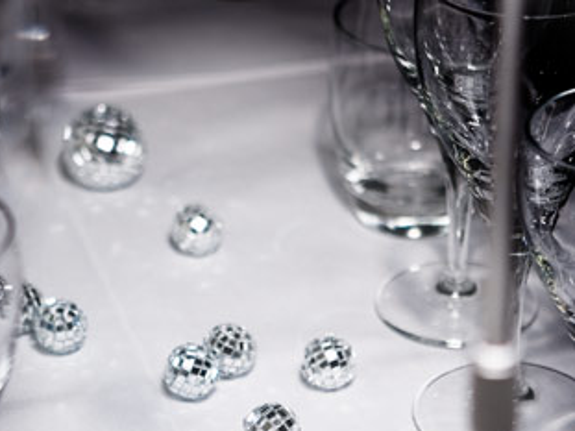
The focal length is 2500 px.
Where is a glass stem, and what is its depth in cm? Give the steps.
Location: (518, 315)
Opposite edges: (518, 233), (522, 402)
Size in pixels = √((522 - 518)² + (402 - 233)²) = 169 px
Physical size ≈ 7.4 cm
Depth = focal length · physical size / size in pixels = 2500 · 7.4 / 169 = 109.5 cm
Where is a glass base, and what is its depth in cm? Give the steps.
Location: (439, 307)
Opposite edges: (376, 302), (535, 315)
Size in pixels = √((535 - 376)² + (315 - 302)²) = 160 px
Physical size ≈ 7.7 cm
Depth = focal length · physical size / size in pixels = 2500 · 7.7 / 160 = 120.3 cm
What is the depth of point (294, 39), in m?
1.438
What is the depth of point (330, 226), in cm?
126.1
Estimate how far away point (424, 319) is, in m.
1.191
